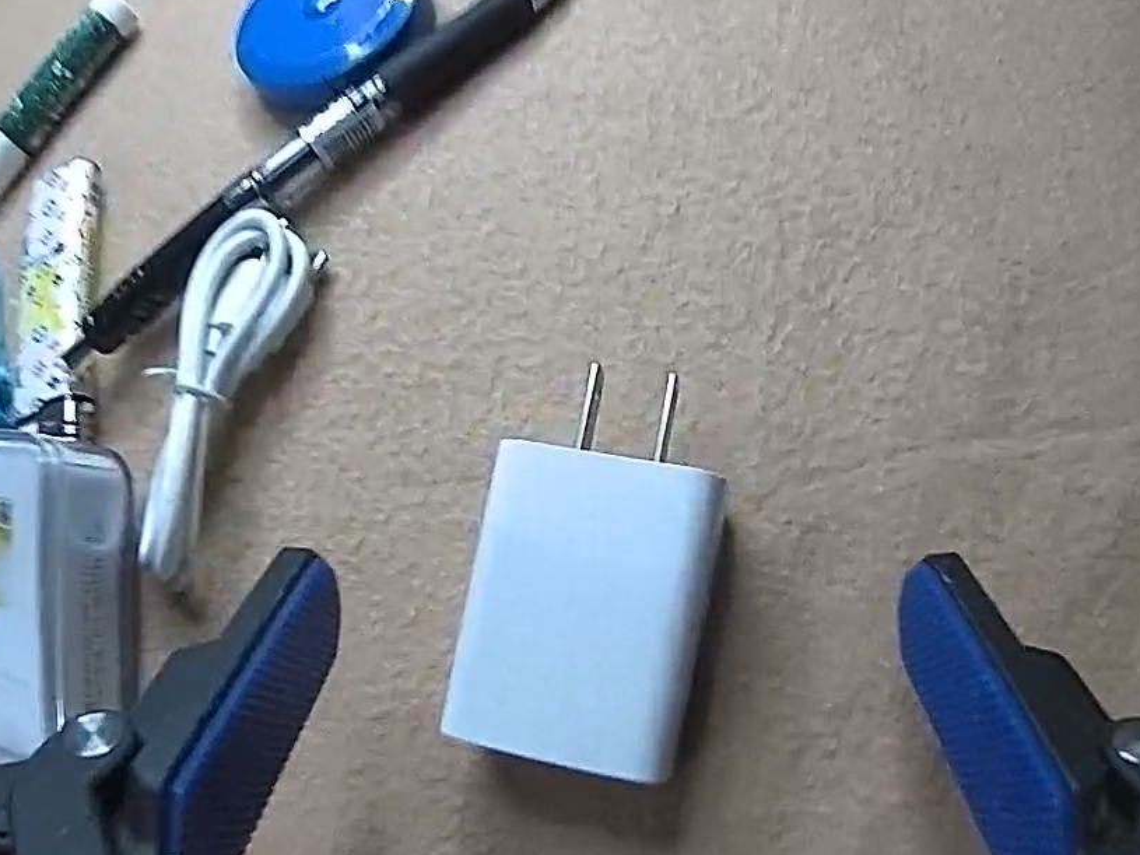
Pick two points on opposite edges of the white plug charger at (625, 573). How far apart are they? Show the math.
Real size ≈ 3.5 cm
Opposite edges: (477, 542), (714, 592)
Apparent size = √((714 − 477)² + (592 − 542)²) = 242 px
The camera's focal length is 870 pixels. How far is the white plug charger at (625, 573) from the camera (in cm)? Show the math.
Depth = focal length × real size / apparent size = 870 × 3.5 / 242 = 12.6 cm
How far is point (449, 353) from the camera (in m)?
0.16
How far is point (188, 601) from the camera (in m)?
0.15
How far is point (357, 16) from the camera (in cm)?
18.5
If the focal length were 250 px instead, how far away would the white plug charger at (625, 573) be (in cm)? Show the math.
Depth = focal length × real size / apparent size = 250 × 3.5 / 242 = 3.6 cm
